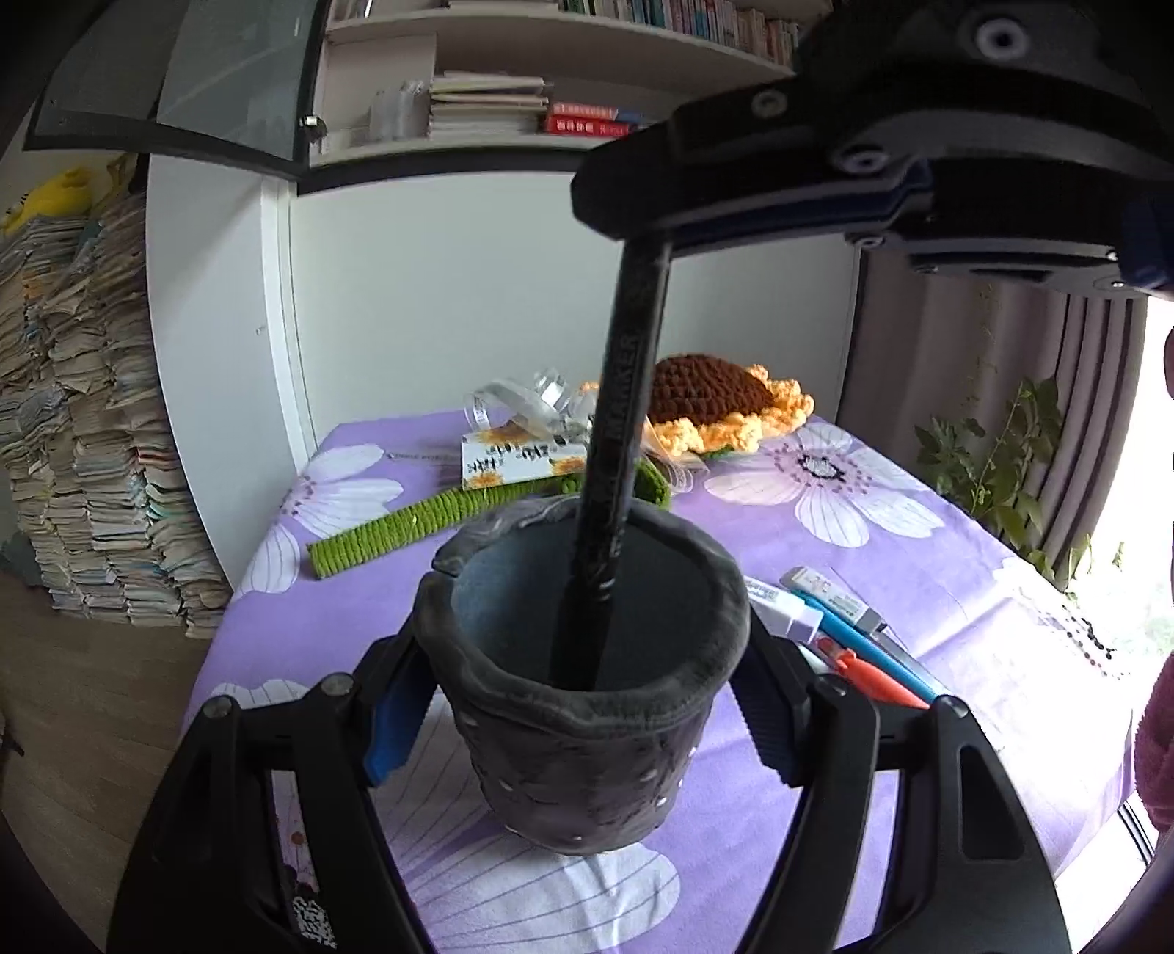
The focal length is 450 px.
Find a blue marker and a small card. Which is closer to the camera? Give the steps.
Blue marker: at (853, 641), depth ≈ 18.8 cm
Small card: at (499, 455), depth ≈ 32.8 cm
Comparison: 18.8 < 32.8
Answer: blue marker
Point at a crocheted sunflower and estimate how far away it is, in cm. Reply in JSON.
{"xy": [711, 405], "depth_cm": 34.2}
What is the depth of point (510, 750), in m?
0.073
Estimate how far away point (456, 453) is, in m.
0.400
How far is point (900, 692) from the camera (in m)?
0.152
